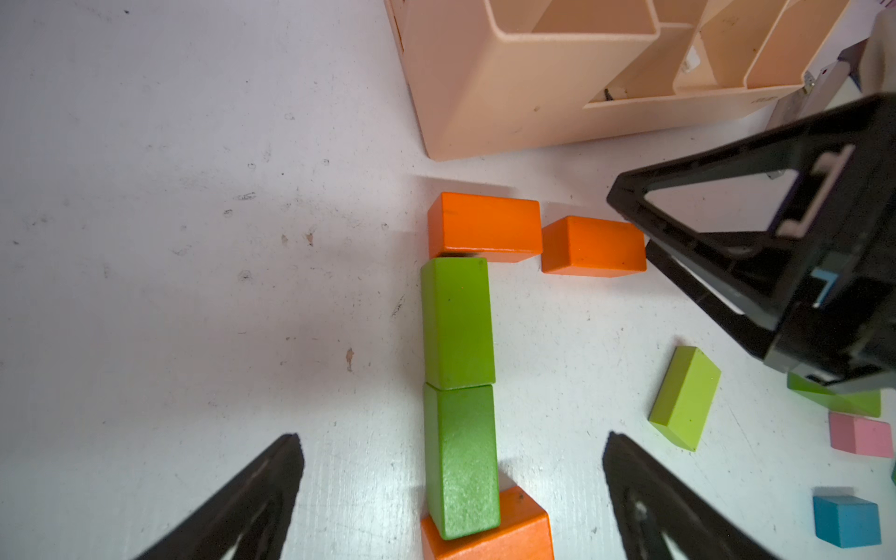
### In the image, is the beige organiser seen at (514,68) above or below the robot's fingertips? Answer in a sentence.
The beige organiser seen at (514,68) appears above the robot's fingertips in the image.

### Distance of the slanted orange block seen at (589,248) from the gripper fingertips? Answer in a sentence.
That's about 0.140 m.

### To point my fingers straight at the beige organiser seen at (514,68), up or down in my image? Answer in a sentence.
Camera frame says up.

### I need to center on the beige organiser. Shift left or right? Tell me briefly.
Easy: right.

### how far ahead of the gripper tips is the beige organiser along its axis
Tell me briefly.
About 0.080 m, forward only.

